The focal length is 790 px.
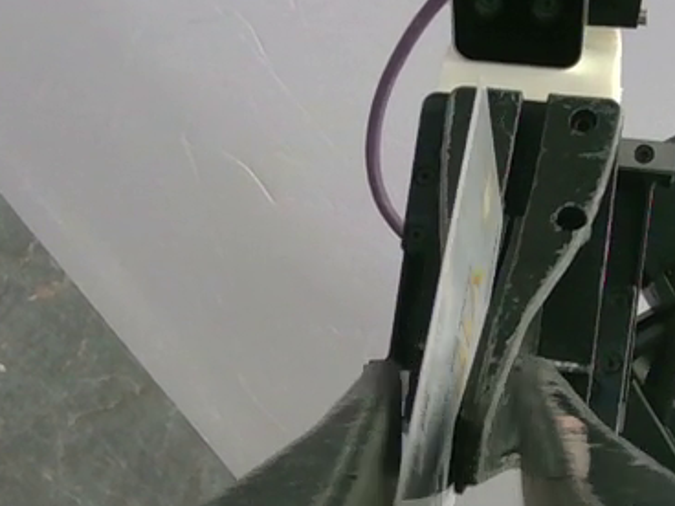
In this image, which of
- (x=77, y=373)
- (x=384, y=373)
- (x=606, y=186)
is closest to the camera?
(x=384, y=373)

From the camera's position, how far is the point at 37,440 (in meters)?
0.518

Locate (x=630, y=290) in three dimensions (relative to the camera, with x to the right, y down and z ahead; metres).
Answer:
(0.085, 0.011, 0.220)

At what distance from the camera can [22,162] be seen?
0.746 meters

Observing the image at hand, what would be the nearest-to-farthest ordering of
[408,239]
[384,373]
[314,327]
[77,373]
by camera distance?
[384,373]
[408,239]
[77,373]
[314,327]

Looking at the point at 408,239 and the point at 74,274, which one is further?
the point at 74,274

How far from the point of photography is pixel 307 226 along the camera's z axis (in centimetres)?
69.0

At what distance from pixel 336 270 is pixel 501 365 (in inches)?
20.62

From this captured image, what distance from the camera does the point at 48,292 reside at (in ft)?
2.149

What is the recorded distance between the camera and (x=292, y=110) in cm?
69.1

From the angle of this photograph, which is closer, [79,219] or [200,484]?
[200,484]

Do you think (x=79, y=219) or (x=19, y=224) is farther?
(x=79, y=219)

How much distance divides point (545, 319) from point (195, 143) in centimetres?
53.5

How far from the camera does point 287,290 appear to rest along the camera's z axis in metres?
0.696

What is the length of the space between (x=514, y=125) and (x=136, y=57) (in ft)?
1.851

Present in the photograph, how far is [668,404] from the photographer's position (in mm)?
291

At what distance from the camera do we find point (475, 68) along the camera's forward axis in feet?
0.841

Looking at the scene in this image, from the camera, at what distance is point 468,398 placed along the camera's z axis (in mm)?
156

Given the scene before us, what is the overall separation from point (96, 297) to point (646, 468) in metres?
0.668

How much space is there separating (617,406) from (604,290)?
33mm

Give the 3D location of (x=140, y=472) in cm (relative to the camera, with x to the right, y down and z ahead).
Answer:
(-13.3, 15.3, 57.4)

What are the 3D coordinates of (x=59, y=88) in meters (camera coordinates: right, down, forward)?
(-0.236, -0.142, 0.741)
